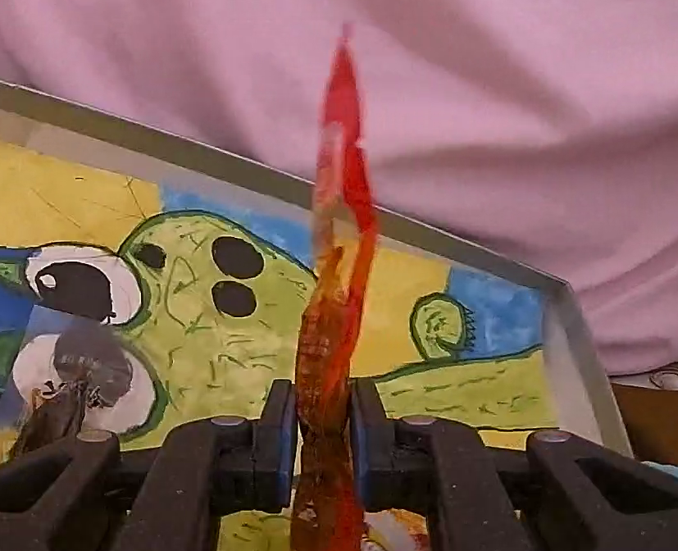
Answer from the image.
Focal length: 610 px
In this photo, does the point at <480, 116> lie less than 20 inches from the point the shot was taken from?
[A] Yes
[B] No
A
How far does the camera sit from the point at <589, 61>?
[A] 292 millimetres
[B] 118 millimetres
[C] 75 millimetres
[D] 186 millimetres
A
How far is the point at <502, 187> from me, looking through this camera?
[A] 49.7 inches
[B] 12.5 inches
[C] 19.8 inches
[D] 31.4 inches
B
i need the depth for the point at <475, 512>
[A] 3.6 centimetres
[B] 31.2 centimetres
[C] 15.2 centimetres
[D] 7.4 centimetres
D
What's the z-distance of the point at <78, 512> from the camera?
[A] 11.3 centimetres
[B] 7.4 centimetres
B
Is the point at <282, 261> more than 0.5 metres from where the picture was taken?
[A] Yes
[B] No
B
